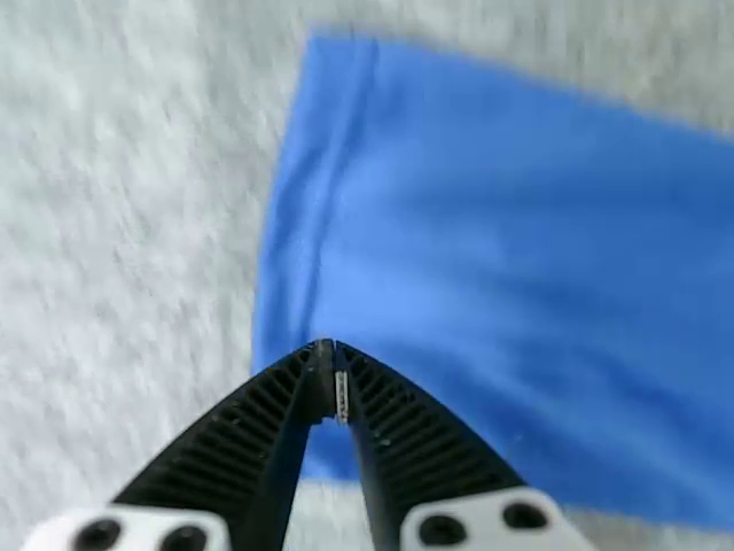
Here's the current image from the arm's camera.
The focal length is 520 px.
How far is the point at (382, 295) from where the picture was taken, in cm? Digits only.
17.7
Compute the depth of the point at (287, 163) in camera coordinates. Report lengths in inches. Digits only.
6.3
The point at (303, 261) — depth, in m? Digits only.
0.171
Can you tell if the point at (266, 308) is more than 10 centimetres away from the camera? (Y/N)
Y.
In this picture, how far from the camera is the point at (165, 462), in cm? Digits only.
8.7
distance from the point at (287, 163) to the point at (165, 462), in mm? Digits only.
97
